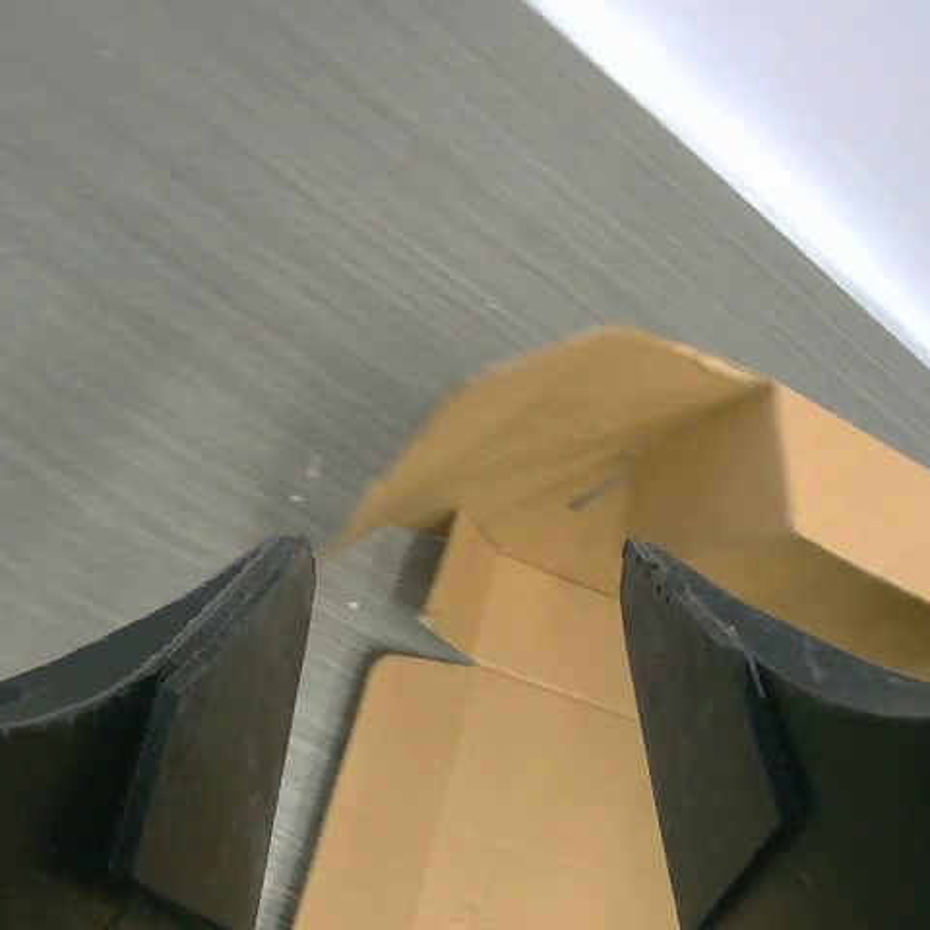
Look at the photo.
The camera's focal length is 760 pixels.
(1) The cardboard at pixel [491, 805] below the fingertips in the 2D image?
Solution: yes
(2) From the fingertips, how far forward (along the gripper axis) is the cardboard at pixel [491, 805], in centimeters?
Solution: 2.4 cm
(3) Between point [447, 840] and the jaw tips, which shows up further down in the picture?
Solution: point [447, 840]
